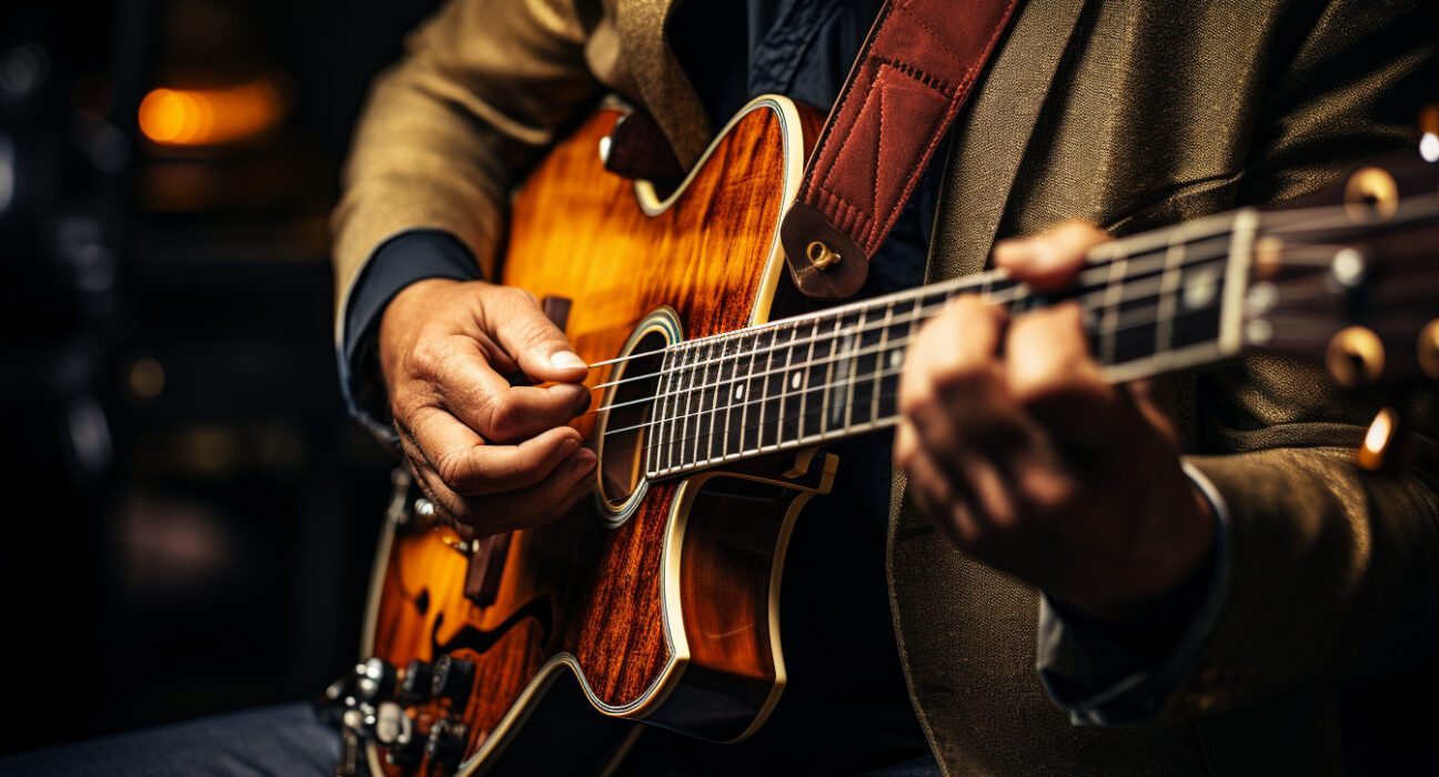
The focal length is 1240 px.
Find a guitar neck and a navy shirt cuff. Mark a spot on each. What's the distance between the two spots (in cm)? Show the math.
Guitar neck: pixel (874, 340), depth: about 72.2 cm
Navy shirt cuff: pixel (1133, 654), depth: about 70.3 cm
Difference across the image: about 23.0 cm
Depth difference = 72.2 - 70.3 = 1.9 cm
Distance = sqrt(difference across the image^2 + depth difference^2) = sqrt(23.0^2 + 1.9^2) = 23.1 cm
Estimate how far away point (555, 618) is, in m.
1.002
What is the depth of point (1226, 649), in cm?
68.0
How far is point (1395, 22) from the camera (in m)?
0.824
